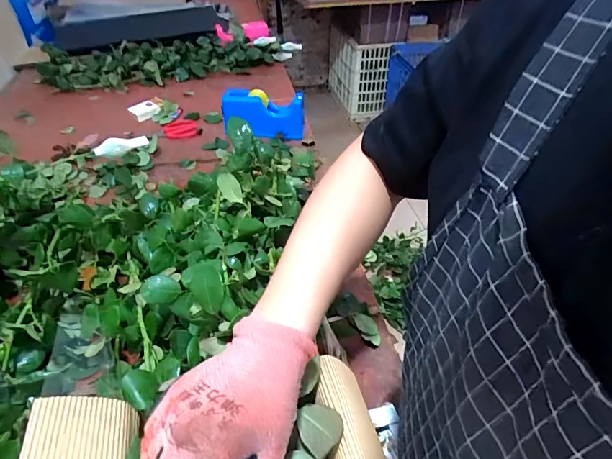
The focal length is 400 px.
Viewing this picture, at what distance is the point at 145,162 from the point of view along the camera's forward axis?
953 mm

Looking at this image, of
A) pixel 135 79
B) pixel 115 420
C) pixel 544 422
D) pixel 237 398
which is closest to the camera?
pixel 544 422

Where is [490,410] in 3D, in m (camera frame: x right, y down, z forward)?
(0.090, 0.088, 0.194)

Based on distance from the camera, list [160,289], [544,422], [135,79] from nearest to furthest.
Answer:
[544,422]
[160,289]
[135,79]

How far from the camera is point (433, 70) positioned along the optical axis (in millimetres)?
303

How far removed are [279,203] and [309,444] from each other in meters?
0.316

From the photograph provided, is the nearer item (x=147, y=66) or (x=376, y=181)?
(x=376, y=181)

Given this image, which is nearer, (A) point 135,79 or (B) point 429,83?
(B) point 429,83

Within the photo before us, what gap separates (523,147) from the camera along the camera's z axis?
195mm

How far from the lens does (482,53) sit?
0.793 feet

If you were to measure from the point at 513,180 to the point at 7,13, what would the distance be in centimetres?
201.5

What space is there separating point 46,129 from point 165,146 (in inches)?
25.53

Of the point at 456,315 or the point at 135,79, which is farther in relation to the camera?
the point at 135,79

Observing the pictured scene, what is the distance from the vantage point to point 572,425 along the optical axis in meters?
0.149

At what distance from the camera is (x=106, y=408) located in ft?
0.978

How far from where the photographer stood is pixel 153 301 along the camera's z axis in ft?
1.337

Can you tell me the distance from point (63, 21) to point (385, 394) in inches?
89.57

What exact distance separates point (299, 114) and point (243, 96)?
14.8cm

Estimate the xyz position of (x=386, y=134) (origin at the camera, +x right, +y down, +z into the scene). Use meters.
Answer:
(0.069, -0.082, 0.344)

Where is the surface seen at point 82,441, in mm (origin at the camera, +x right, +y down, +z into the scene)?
(-158, 150, 284)

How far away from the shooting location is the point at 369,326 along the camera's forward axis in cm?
57.1

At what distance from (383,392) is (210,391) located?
308 mm

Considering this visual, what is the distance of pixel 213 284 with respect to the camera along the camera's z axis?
36.8 cm
